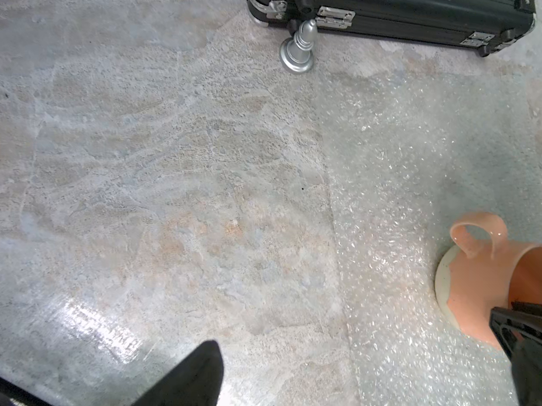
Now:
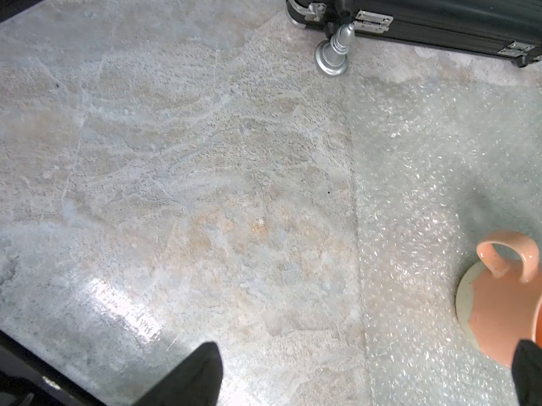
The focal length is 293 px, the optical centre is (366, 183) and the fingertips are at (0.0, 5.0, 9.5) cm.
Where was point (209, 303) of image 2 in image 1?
[186, 308]
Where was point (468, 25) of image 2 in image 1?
[429, 17]
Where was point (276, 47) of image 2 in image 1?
[239, 46]
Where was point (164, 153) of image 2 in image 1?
[129, 159]
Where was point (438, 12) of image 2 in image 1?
[398, 6]
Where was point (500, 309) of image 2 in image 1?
[475, 288]
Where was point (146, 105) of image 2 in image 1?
[105, 111]
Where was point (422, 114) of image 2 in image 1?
[391, 106]
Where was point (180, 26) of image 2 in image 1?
[137, 29]
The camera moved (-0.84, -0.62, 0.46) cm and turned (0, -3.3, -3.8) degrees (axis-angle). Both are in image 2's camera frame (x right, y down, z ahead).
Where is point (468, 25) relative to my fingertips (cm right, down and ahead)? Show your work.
In image 1: (429, 17)
Lens distortion: small, but non-square pixels can throw off triangulation
Estimated depth ~ 26.2 cm
Right of the camera ~ 9.2 cm
Down from the camera ~ -13.3 cm
From the fingertips = (right, down, depth) - fingertips = (9.2, -13.3, 26.2) - (0.0, 5.0, 9.5) = (9.2, -18.3, 16.7) cm
Between the fingers? no
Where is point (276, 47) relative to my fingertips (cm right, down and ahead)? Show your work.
In image 1: (239, 46)
Lens distortion: small
With the camera's turn undone = (239, 46) rotated by (0, 3.3, 3.8) degrees = (268, 42)
Parallax in x = 268 - 276 = -8 px, too small to triangulate
Estimated depth ~ 25.0 cm
Right of the camera ~ -7.7 cm
Down from the camera ~ -10.9 cm
From the fingertips = (right, down, depth) - fingertips = (-7.7, -10.9, 25.0) - (0.0, 5.0, 9.5) = (-7.7, -15.9, 15.5) cm
Between the fingers? no
